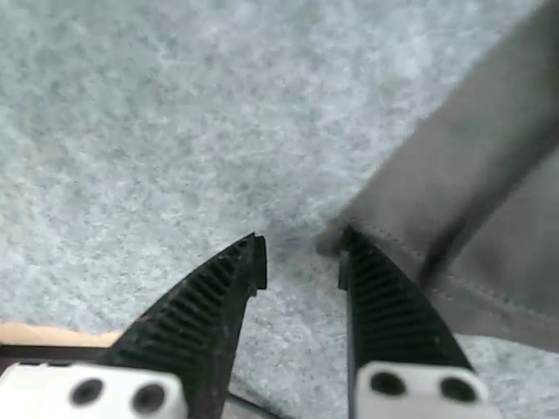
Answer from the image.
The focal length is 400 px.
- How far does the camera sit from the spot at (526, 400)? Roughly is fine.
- Around 15 centimetres.
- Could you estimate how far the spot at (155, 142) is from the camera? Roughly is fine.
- Around 11 centimetres.
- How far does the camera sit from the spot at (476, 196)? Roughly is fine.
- Around 11 centimetres.
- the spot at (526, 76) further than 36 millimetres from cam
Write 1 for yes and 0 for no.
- 1
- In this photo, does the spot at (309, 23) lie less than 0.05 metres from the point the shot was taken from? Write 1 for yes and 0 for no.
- 0
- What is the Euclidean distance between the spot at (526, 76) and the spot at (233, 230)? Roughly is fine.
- Around 9 centimetres.
